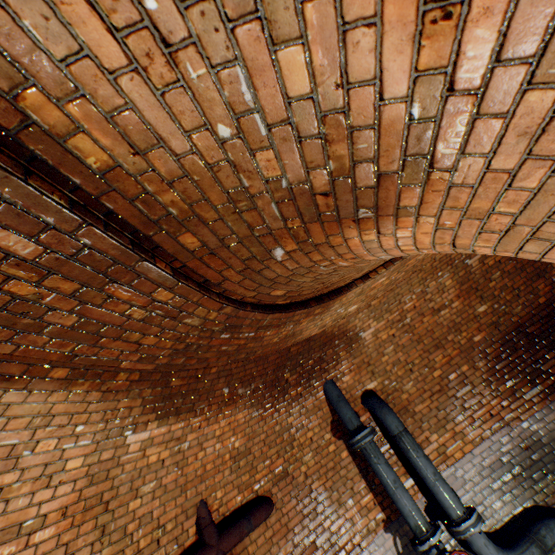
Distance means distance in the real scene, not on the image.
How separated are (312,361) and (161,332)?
295 centimetres

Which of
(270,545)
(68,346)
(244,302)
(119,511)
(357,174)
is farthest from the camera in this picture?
(270,545)

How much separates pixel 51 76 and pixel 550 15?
1.24m

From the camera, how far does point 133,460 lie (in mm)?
2686

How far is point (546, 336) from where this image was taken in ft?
16.1

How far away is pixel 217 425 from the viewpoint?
3.53 meters

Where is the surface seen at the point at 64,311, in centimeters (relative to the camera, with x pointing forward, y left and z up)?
(136, 101, -16)

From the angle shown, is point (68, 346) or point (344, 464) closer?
point (68, 346)

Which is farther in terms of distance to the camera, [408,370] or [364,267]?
[408,370]

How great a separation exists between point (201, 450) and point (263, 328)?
1827mm

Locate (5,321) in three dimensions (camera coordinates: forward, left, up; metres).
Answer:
(1.23, 1.18, -0.19)

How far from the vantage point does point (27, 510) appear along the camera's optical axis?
195 cm

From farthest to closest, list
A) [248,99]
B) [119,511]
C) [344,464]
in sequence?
[344,464]
[119,511]
[248,99]

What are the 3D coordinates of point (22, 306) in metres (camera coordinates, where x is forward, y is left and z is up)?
(1.22, 1.09, -0.12)

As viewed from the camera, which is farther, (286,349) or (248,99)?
(286,349)

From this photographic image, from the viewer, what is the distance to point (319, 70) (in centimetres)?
82

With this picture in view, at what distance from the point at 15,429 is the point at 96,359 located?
639mm

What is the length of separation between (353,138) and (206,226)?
32.2 inches

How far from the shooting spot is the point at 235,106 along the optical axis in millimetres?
930

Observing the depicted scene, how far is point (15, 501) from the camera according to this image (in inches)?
73.9

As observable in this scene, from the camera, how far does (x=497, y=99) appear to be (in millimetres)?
817

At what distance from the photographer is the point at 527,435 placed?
15.0 ft

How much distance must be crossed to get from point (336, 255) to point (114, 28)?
1.56 m
